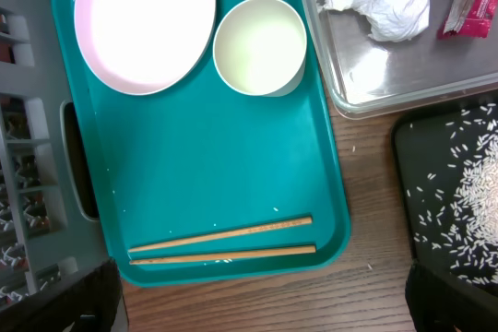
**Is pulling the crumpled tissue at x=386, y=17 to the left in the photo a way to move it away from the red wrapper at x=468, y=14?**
yes

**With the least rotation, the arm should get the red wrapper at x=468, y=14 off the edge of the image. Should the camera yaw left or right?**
left

